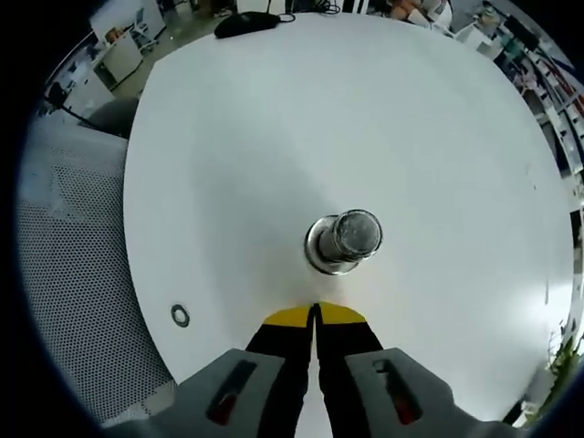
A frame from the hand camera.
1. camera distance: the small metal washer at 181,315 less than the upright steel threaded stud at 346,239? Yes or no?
No.
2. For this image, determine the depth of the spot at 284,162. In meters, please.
0.141 meters.
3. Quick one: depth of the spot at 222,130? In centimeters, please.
14.7 centimeters.
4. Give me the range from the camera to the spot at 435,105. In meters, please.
0.165 meters.
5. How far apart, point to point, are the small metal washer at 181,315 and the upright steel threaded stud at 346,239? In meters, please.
0.142 meters.
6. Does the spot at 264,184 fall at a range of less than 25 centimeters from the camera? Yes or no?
Yes.
